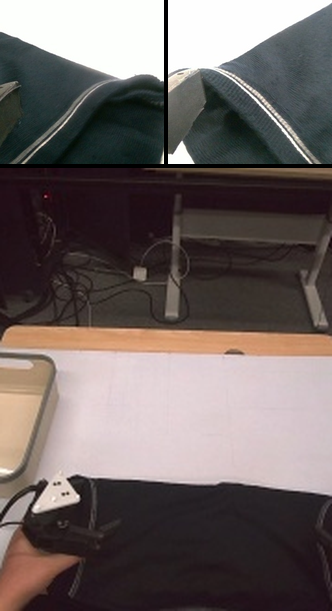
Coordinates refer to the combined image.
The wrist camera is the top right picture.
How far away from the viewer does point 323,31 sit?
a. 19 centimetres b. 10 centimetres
a. 19 centimetres
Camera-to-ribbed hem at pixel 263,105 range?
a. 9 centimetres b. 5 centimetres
a. 9 centimetres
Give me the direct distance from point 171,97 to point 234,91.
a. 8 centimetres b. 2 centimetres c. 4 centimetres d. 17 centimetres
c. 4 centimetres
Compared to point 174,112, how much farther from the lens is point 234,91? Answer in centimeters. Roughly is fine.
3 centimetres
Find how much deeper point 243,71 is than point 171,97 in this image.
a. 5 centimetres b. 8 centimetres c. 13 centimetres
b. 8 centimetres
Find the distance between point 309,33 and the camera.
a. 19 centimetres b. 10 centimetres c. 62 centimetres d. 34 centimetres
a. 19 centimetres
